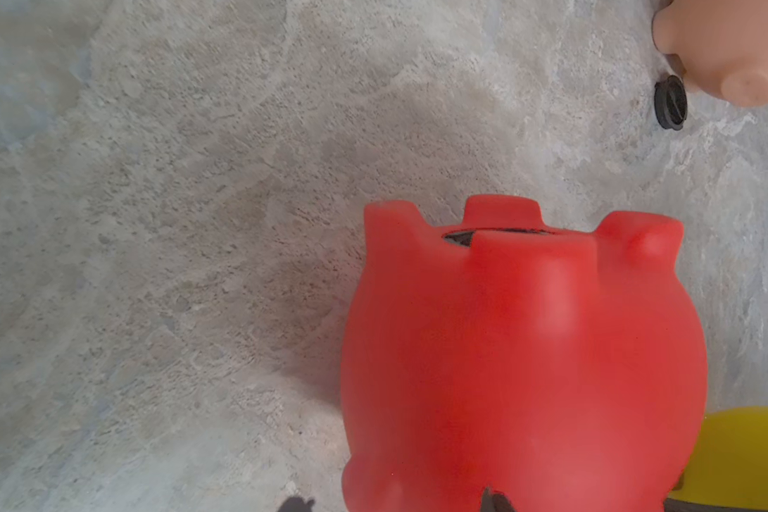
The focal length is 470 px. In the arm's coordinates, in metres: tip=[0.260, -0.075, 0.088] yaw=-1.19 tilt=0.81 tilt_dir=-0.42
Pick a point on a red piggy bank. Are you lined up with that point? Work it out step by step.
Red piggy bank: at (525, 360)
Going straight down, the gripper lands at: (259, 418)
Error right in the image ≈ 0.028 m
Error up in the image ≈ 0.027 m
Image right, in the arm's axes = (cos(yaw), sin(yaw)) = (cos(-1.19), sin(-1.19)) = (0.372, -0.928)
Image up, in the arm's axes = (-sin(yaw), cos(yaw)) = (0.928, 0.372)
Move = error right · image right + error up · image up = 0.028 · (0.372, -0.928) + 0.027 · (0.928, 0.372) = (0.035, -0.016) m
Goal = tip + move = (0.260, -0.075) + (0.035, -0.016) = (0.295, -0.091) m
Length of the move = √(0.035² + (-0.016)²) = 0.038 m
Lined up (within 0.02 m)? 0.038 ≥ 0.02, so no
